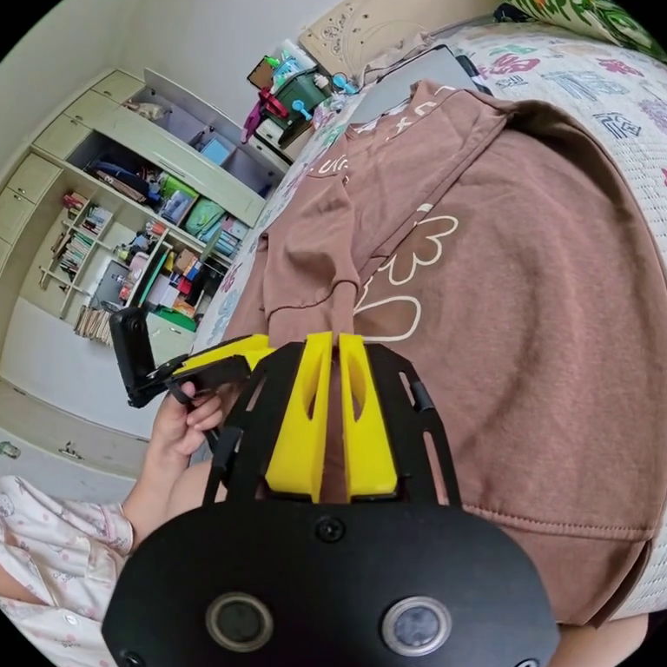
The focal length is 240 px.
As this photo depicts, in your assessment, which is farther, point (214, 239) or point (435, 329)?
point (214, 239)

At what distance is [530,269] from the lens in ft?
0.676

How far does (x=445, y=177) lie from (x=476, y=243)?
0.153 m

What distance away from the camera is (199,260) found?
134.65 inches

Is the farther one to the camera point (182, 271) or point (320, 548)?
point (182, 271)

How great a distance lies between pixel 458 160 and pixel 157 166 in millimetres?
4579

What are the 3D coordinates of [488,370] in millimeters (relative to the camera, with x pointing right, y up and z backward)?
(149, -34, -206)

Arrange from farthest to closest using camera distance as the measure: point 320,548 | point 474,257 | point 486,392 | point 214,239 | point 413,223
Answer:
1. point 214,239
2. point 413,223
3. point 474,257
4. point 486,392
5. point 320,548

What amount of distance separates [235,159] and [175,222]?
1663 mm

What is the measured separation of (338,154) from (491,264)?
33.04 inches

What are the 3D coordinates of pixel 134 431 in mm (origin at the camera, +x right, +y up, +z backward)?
(-3559, -1690, -3286)

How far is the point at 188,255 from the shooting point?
3.443 metres

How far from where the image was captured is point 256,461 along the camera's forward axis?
0.208 feet

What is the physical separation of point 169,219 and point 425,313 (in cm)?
430.5

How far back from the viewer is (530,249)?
0.692 ft

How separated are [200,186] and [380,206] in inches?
163.77

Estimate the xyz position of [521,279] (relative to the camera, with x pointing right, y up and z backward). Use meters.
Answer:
(0.199, 0.060, -0.212)

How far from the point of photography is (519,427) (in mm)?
161

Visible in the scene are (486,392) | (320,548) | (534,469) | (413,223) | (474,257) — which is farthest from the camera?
(413,223)

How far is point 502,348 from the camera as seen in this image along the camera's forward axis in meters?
0.204

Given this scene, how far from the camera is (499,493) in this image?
148 millimetres

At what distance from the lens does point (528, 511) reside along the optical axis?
4.92 inches

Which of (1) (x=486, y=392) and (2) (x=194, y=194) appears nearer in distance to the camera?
(1) (x=486, y=392)
